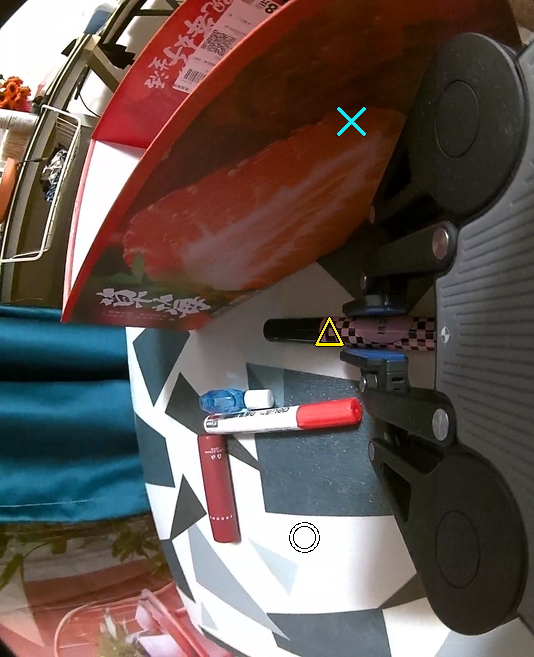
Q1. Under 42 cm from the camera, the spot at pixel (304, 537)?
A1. Yes

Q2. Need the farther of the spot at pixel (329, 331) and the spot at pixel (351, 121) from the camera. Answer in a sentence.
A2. Seen from the camera, of the spot at pixel (329, 331) and the spot at pixel (351, 121) the further one is the spot at pixel (329, 331).

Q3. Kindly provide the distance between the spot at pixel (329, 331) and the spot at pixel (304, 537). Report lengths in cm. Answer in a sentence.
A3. The Euclidean distance from the spot at pixel (329, 331) to the spot at pixel (304, 537) measures 14.6 cm.

